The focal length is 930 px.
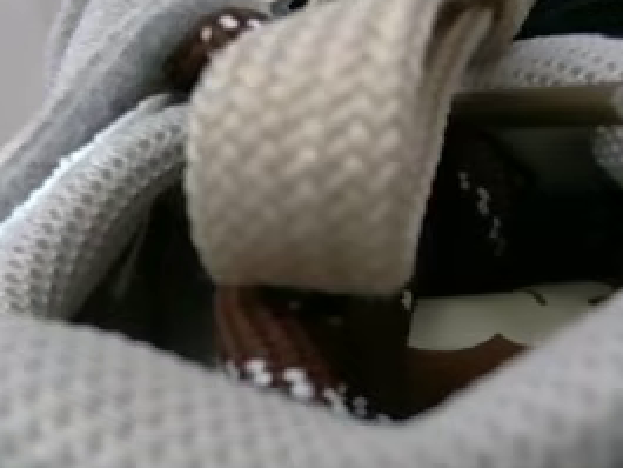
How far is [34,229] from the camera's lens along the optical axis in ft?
0.20

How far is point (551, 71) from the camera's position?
6.7 cm

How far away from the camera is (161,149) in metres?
0.06

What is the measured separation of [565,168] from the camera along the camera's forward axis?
0.230 feet

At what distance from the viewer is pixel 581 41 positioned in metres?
0.07

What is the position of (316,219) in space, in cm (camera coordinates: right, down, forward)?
(0.0, -0.1, 6.0)

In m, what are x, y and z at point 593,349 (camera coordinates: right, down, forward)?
(0.015, 0.006, 0.051)

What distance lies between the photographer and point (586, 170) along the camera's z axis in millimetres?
70

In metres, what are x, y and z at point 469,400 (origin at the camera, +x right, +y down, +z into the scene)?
(0.009, 0.009, 0.052)

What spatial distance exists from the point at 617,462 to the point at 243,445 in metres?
0.02

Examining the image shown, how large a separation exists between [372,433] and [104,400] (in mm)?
14

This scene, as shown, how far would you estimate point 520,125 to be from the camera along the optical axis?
0.07m

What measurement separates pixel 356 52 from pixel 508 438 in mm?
26

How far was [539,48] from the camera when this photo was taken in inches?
2.73

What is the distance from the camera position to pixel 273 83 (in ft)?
0.20

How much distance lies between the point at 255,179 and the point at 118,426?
0.064 feet
